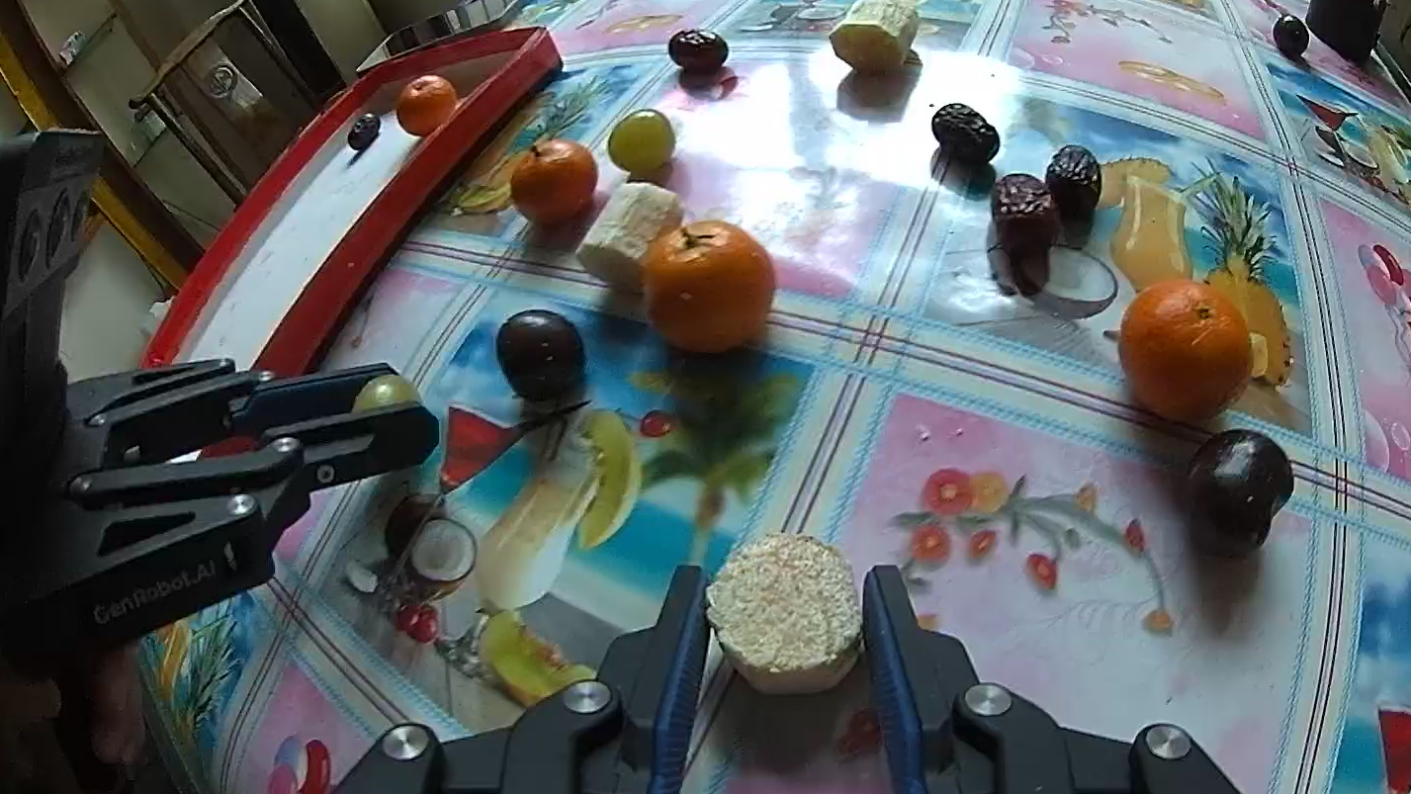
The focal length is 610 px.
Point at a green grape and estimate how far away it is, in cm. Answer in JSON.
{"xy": [643, 136], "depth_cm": 19.7}
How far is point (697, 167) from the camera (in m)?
0.208
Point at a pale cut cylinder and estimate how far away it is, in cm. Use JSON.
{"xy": [874, 39], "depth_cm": 20.0}
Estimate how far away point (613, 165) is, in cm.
21.9
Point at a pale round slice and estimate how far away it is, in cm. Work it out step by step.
Pixel: (780, 605)
Edge pixels: (784, 533), (784, 693)
Span in pixels = 693 - 533 = 160 px
Physical span ≈ 3.1 cm
Distance from the camera = focal length · physical span / span in pixels = 610 · 3.1 / 160 = 11.8 cm
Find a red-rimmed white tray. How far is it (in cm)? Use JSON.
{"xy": [324, 218], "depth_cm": 26.3}
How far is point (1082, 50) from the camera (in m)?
0.217
